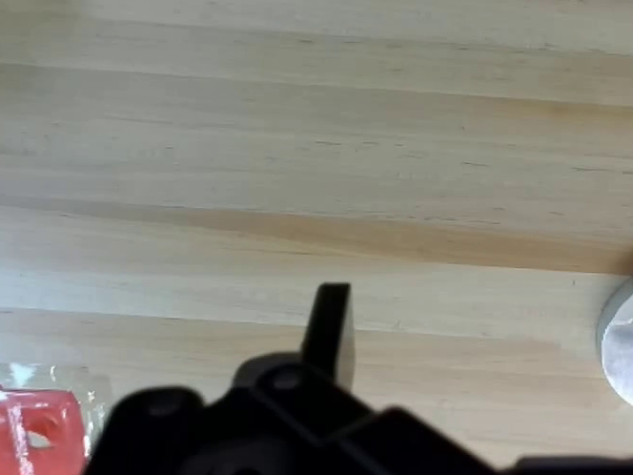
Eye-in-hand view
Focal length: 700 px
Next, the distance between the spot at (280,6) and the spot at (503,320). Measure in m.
I'd say 0.293 m.
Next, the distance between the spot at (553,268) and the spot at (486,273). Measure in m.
I'd say 0.052 m.
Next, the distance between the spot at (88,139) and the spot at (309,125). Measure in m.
I'd say 0.164 m.
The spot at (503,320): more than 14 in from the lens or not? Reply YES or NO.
YES
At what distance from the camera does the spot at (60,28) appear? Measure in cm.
50.2 cm from the camera.
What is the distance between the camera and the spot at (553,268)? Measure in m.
It's roughly 0.524 m from the lens.
